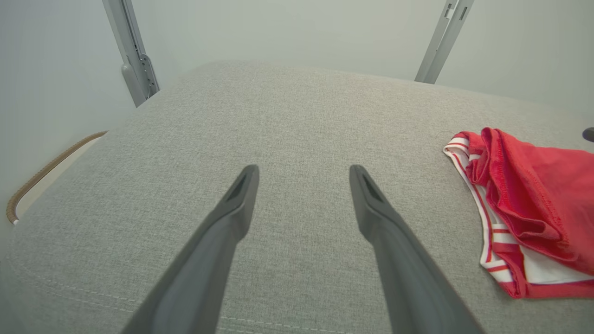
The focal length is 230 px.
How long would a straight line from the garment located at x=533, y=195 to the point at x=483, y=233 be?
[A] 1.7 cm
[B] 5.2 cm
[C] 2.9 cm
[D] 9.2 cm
B

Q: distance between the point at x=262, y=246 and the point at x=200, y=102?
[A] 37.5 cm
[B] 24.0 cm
B

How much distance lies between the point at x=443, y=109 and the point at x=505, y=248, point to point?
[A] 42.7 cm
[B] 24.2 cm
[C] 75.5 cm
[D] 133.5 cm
B

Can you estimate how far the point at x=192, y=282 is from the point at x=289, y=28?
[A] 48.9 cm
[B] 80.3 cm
B

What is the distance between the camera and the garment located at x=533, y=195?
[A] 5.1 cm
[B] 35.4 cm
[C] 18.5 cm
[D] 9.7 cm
C

